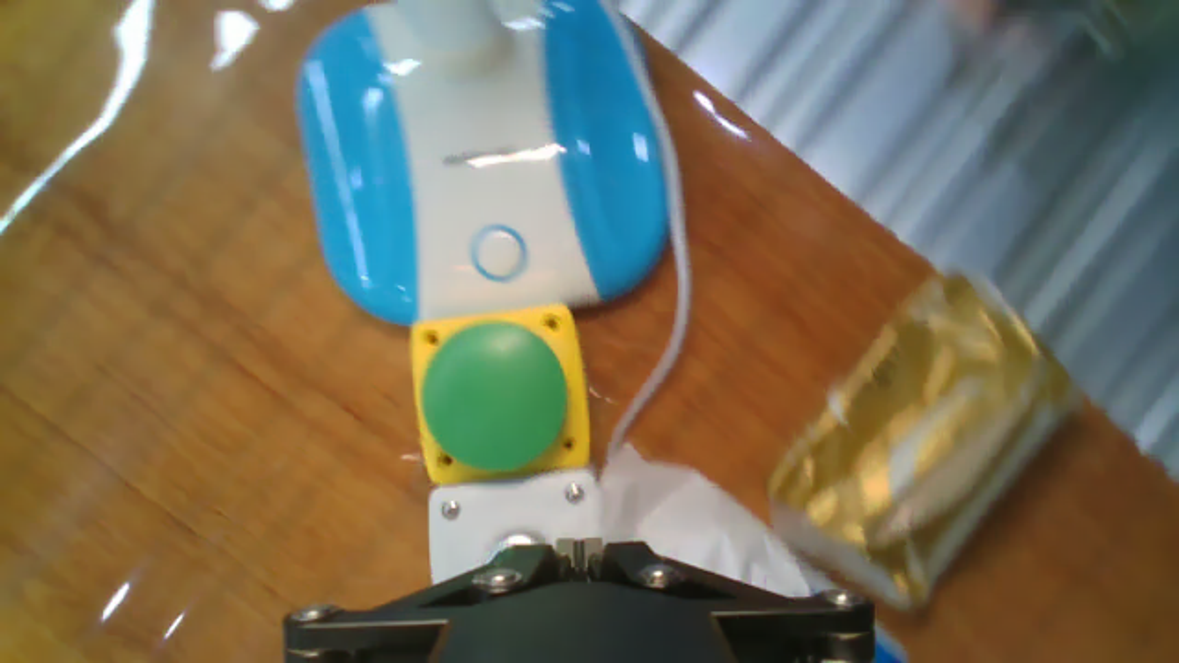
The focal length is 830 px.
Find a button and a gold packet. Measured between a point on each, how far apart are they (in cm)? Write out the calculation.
Button: at (492, 395), depth ~ 34.0 cm
Gold packet: at (922, 442), depth ~ 37.9 cm
Offset in the image plane ~ 19.2 cm
Depth offset = 37.9 - 34.0 = 3.9 cm
Distance = sqrt(offset in the image plane**2 + depth offset**2) = sqrt(19.2**2 + 3.9**2) = 19.6 cm
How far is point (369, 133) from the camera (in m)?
0.398
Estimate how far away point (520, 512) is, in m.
0.353
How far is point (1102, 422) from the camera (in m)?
0.427
